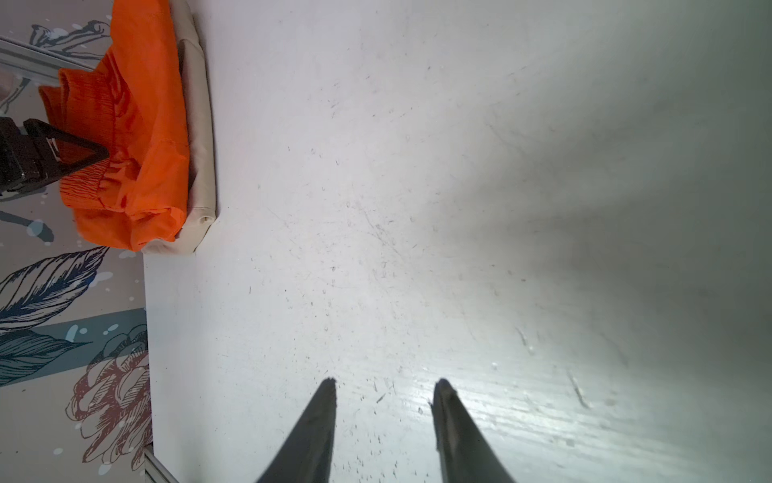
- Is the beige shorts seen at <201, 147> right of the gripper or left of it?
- left
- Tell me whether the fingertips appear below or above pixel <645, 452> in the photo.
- above
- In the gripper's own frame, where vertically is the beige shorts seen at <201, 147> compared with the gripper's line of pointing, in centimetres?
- up 3.0 cm
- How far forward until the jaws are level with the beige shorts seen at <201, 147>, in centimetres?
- 28.6 cm
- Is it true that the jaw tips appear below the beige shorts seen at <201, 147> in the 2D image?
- yes
